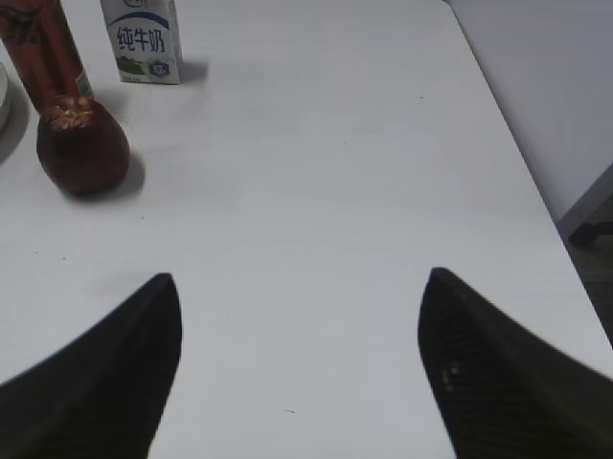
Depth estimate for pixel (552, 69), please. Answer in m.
Roughly 0.487 m

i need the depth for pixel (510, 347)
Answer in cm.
Roughly 8.4 cm

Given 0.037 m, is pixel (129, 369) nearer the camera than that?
No

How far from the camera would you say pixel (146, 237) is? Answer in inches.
Roughly 16.5 in

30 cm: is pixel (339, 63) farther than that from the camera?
Yes

